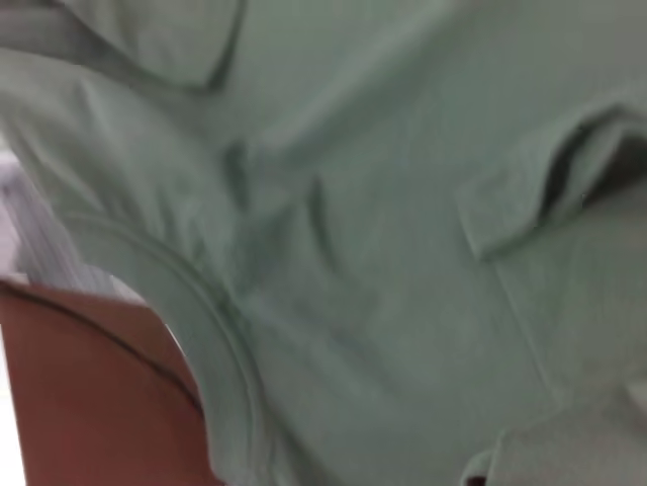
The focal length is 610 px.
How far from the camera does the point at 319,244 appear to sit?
0.916 feet

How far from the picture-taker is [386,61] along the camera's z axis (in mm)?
260

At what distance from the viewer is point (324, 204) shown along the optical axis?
0.28 metres
